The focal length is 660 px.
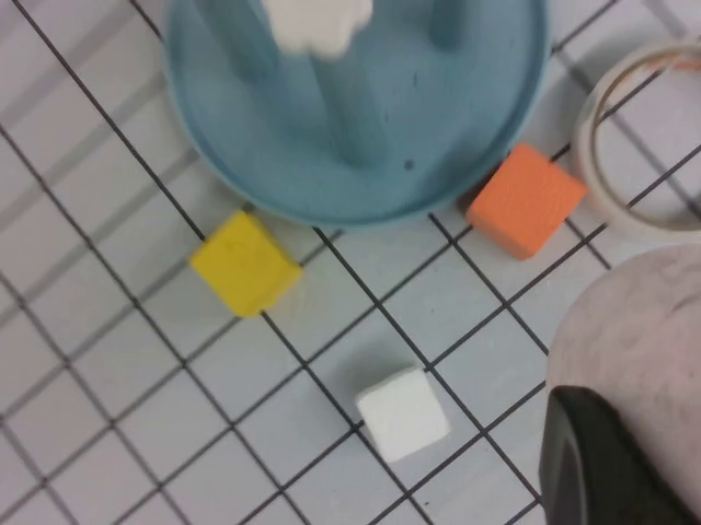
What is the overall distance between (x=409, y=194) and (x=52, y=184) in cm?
19.9

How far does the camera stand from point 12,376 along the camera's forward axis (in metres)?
0.368

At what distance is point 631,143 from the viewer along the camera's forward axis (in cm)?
32.3

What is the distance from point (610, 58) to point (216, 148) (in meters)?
0.201

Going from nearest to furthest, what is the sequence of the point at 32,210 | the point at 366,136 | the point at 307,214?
the point at 366,136, the point at 307,214, the point at 32,210

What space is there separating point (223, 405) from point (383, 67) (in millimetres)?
190

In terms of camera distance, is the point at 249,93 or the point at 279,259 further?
the point at 249,93

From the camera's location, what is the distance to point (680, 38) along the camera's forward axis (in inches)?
12.07

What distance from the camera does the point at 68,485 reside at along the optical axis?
0.360m

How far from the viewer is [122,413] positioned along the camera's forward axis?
35.9 centimetres

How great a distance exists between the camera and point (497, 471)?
12.70 inches

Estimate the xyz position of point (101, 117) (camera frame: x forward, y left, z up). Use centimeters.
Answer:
(36.9, 13.9, 8.3)

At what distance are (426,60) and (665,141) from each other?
12.1cm

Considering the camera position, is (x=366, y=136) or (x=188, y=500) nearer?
(x=366, y=136)

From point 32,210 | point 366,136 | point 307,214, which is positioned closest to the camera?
point 366,136

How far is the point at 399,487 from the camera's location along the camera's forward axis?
327mm

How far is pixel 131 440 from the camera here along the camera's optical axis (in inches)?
14.03

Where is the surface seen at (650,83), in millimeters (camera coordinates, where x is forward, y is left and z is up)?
(324, -143, 89)

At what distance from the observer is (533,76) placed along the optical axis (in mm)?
323

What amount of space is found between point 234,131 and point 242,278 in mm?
85

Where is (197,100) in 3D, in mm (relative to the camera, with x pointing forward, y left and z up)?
(349, 81, 88)

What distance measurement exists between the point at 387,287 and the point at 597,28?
0.163 meters

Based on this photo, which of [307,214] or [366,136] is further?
[307,214]
